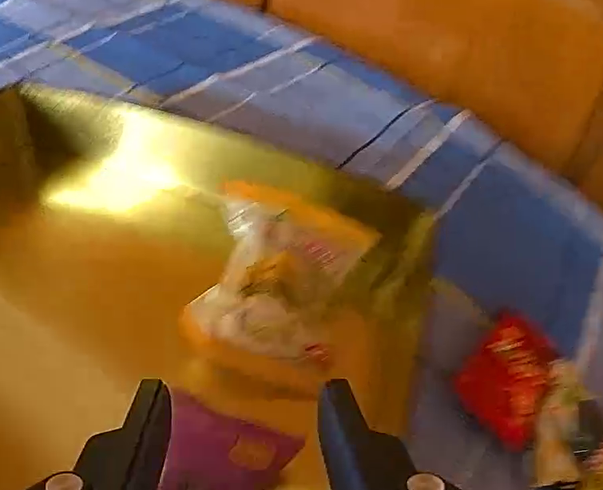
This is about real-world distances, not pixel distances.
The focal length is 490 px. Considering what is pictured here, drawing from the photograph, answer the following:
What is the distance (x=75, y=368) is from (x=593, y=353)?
0.32m

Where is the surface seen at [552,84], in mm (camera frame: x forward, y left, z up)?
(398, -236, 148)

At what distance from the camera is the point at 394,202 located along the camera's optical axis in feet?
0.84

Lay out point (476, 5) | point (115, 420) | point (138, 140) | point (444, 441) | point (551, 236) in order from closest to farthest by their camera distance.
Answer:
point (115, 420)
point (444, 441)
point (138, 140)
point (551, 236)
point (476, 5)

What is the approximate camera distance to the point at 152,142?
284mm

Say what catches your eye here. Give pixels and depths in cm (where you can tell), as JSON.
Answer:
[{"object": "purple packet", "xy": [215, 483], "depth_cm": 16.3}, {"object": "orange-edged clear snack bag", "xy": [279, 279]}]

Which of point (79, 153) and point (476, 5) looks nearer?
point (79, 153)

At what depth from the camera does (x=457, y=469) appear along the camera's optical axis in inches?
8.53

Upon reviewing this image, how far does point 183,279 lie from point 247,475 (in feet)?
0.40

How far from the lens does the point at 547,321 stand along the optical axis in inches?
11.53

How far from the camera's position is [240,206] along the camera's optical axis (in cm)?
24.0

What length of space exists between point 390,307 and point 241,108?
20.5 cm

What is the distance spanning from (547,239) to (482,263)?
0.08 m

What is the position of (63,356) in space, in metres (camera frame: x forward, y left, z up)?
(0.218, 0.117, -0.055)

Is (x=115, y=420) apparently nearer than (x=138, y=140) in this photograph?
Yes

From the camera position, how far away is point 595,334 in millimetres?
295

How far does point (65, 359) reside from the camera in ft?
0.71

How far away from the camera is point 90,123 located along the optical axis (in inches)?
11.27
